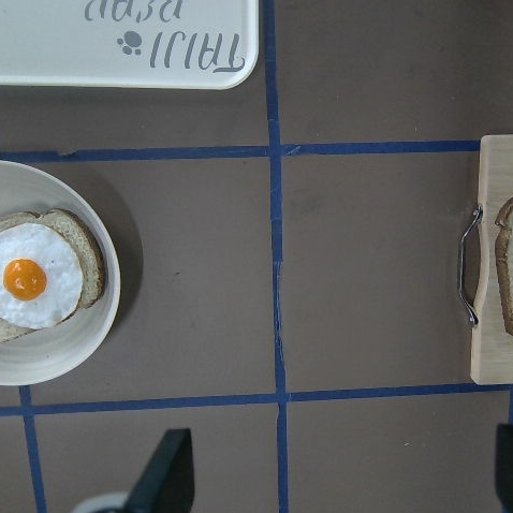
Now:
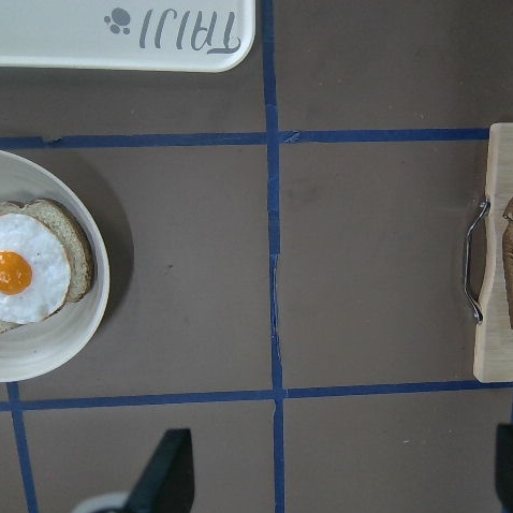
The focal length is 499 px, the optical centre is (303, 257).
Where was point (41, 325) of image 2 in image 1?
[54, 330]
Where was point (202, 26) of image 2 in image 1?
[208, 47]
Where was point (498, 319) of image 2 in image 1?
[493, 322]
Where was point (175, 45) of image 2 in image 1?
[183, 65]
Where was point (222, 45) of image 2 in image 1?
[227, 64]
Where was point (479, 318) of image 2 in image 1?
[474, 322]
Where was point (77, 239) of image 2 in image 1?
[90, 248]
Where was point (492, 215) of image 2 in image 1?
[484, 222]
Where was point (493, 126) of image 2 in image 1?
[483, 138]
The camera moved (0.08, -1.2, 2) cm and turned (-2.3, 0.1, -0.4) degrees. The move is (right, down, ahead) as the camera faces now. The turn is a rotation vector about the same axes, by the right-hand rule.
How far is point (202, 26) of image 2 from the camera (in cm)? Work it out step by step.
In image 1: (208, 47)
Lens distortion: small
With the camera's turn undone = (208, 47) rotated by (2.3, -0.1, 0.4) degrees = (207, 22)
Parallax in x = 207 − 202 = 5 px, too small to triangulate
Depth ≈ 39.6 cm
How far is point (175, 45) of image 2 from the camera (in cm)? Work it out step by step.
In image 1: (183, 65)
Lens distortion: small
With the camera's turn undone = (183, 65) rotated by (2.3, -0.1, 0.4) degrees = (182, 41)
Parallax in x = 182 − 175 = 7 px, too small to triangulate
Depth ≈ 39.7 cm
